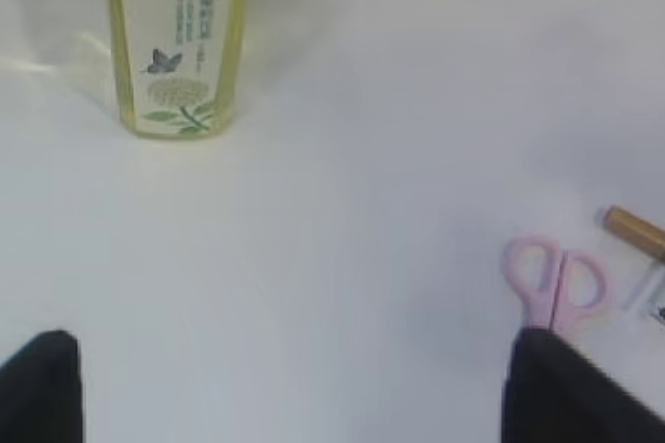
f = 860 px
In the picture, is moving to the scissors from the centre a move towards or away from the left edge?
away from

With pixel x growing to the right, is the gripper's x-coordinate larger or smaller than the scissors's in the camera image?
smaller

